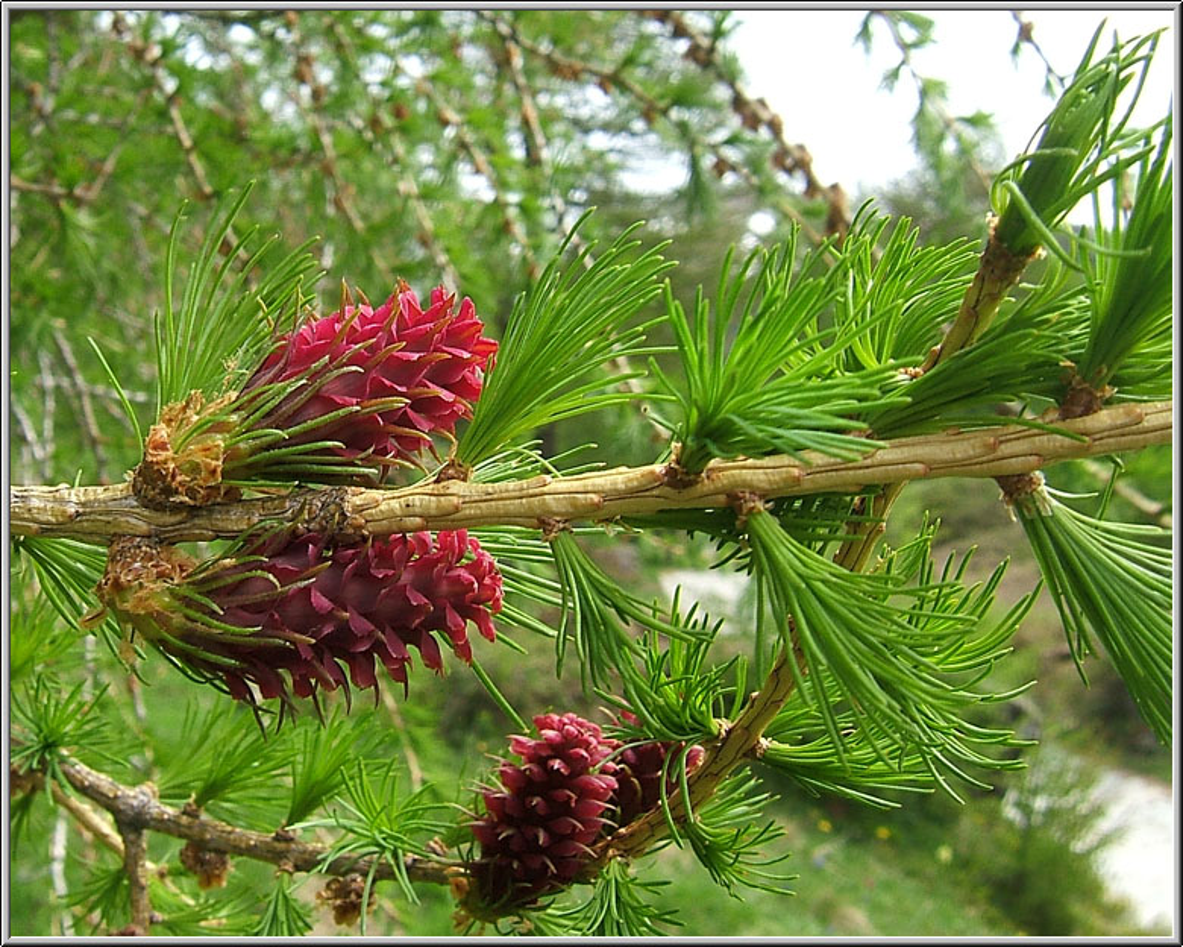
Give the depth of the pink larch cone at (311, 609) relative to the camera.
9.9 cm.
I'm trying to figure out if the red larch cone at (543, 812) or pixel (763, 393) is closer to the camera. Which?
Pixel (763, 393).
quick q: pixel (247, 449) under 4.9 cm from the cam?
Nope.
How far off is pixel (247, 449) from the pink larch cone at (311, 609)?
1.4 cm.
